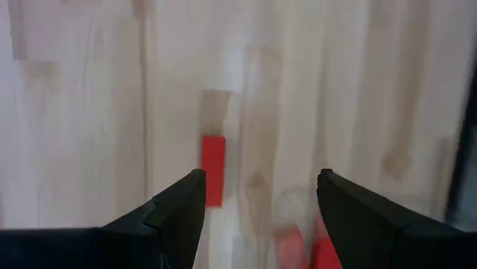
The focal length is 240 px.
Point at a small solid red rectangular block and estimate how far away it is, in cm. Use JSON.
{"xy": [212, 142], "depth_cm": 25.3}
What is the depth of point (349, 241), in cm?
7.9
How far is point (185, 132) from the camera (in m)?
0.258
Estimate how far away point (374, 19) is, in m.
0.263
